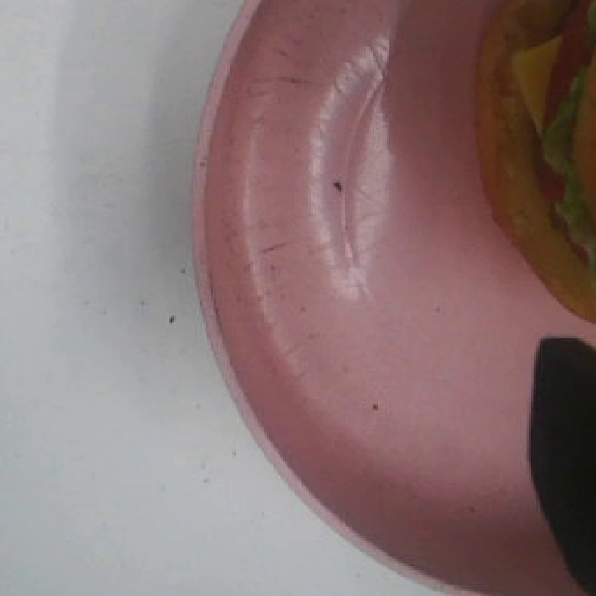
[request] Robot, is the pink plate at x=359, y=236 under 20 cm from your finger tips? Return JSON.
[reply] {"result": true}
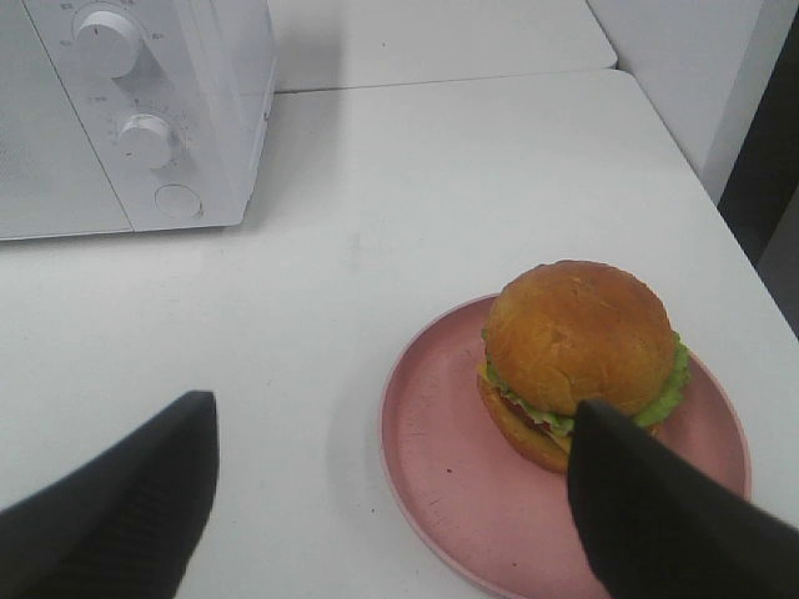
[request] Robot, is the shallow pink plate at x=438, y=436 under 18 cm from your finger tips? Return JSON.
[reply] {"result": false}
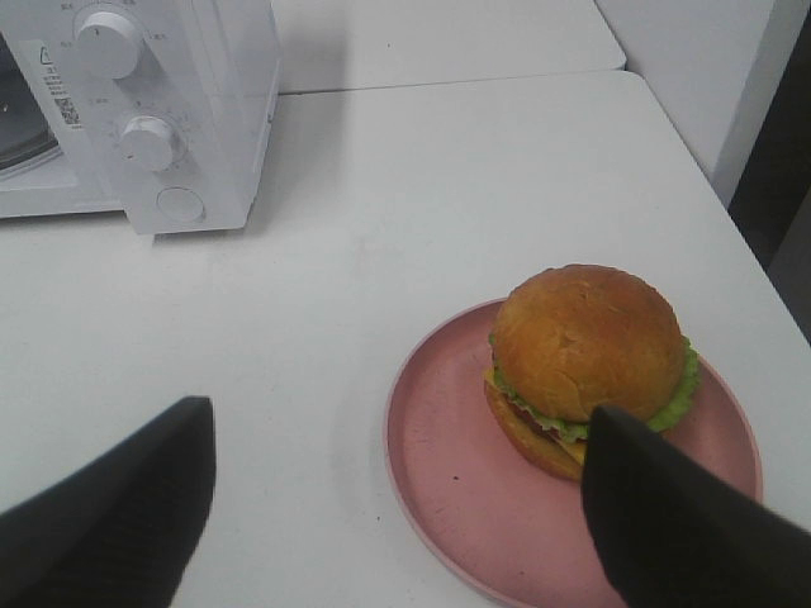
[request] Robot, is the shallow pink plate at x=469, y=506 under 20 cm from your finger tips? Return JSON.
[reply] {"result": false}
